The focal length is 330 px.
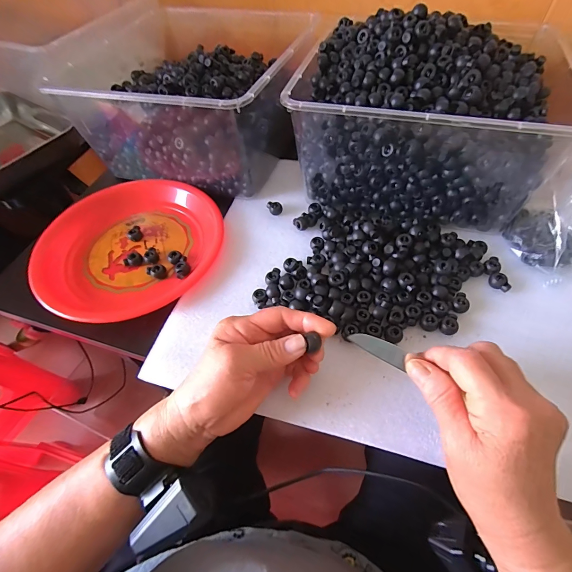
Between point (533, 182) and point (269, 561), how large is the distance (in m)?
0.448

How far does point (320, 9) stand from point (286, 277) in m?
0.557

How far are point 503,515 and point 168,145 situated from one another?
48.9 cm

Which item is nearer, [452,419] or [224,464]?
[452,419]

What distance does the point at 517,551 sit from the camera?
0.199 meters

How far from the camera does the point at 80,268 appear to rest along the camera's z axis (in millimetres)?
426

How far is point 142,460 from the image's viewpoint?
0.843 ft

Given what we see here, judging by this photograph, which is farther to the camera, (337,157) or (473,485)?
(337,157)

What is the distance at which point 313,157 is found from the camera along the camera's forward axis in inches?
15.43

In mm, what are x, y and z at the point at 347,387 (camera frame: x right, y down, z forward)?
(57, 95, 310)

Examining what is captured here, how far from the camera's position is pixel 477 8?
0.519m

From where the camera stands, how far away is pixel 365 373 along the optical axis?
1.038 ft

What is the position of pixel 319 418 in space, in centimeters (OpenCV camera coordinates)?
(3.0, 11.8, 29.5)

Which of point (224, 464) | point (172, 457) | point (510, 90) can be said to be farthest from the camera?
point (224, 464)

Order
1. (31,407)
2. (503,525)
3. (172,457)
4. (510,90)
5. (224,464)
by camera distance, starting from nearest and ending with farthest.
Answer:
(503,525) → (172,457) → (510,90) → (224,464) → (31,407)

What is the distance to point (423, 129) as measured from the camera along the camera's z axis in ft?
1.120

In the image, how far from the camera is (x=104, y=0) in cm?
75.6

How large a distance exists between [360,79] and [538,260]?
283mm

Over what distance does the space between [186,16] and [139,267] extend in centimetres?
47.6

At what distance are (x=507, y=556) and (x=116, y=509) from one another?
10.84 inches

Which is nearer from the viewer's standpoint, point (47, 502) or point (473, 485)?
point (473, 485)

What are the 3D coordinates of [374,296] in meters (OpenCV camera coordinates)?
(0.094, 0.011, 0.355)

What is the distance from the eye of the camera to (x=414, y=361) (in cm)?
25.3
